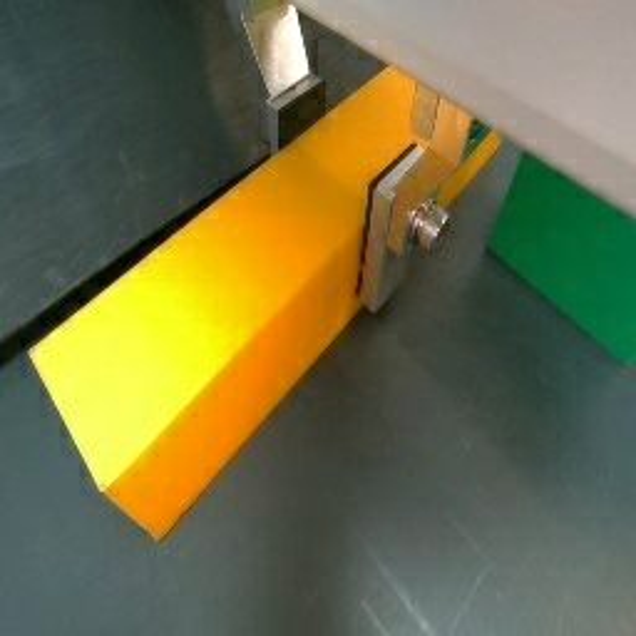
Input: What's the range from the camera to the surface at [632, 234]? Tell me briefly.
Output: 12.0 cm from the camera.
Input: What is the depth value of the surface at [540, 386]? Tell me briefly.
Output: I'd estimate 13.5 cm.
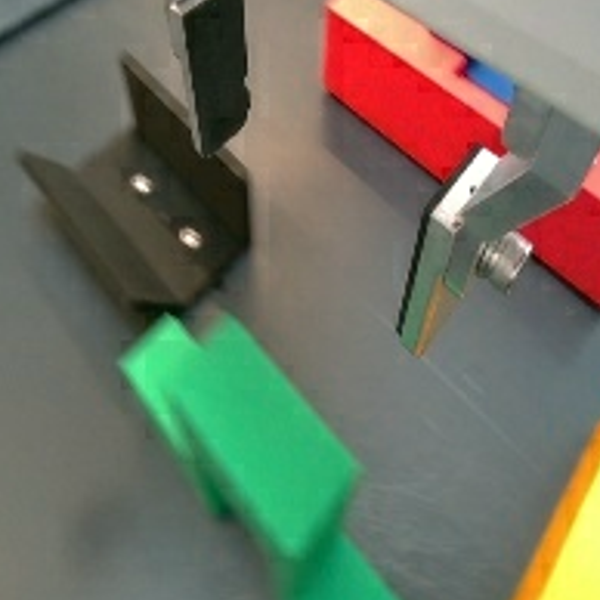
Input: What's the range from the camera to the surface at [75, 32]? Tell me briefly.
Output: 40.7 cm from the camera.
Input: What is the depth value of the surface at [57, 162]? Tell me briefly.
Output: I'd estimate 34.1 cm.
